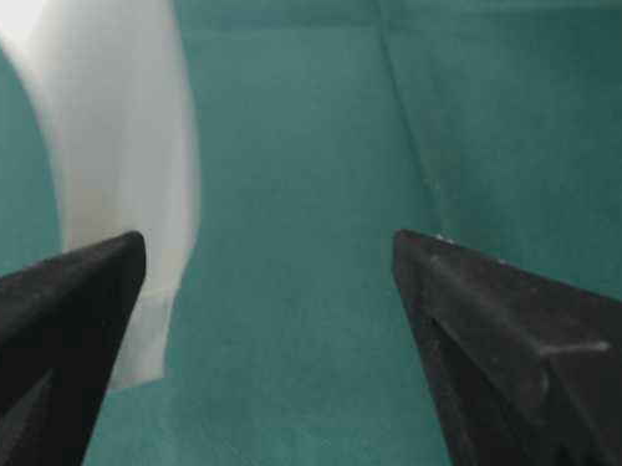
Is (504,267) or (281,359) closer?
(504,267)

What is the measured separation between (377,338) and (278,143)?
0.12m

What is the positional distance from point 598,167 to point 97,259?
339mm

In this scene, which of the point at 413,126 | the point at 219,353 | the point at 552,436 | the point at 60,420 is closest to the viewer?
the point at 552,436

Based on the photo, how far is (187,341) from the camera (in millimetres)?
331

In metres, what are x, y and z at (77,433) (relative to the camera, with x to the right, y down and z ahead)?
(-0.036, 0.031, 0.123)

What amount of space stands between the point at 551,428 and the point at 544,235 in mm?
305

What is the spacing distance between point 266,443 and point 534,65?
279 mm

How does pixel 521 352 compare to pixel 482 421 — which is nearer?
pixel 521 352

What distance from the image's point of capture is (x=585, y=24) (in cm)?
49.6

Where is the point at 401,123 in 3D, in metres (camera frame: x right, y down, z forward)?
(0.047, -0.057, 0.426)

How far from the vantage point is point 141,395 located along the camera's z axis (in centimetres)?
31.3

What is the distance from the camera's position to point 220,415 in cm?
31.0

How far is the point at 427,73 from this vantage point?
0.46 m

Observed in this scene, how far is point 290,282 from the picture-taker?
1.160ft

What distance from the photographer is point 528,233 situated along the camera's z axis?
382 millimetres

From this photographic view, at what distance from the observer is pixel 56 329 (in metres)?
0.11

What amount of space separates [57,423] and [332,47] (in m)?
0.37

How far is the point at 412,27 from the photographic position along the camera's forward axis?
0.48 m

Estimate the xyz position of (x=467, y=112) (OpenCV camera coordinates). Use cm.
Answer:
(8.3, -6.5, 43.6)

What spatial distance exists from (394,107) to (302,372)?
17.1 centimetres

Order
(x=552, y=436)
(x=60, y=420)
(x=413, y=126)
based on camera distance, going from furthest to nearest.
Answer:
(x=413, y=126) → (x=60, y=420) → (x=552, y=436)

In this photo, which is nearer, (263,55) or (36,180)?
(36,180)
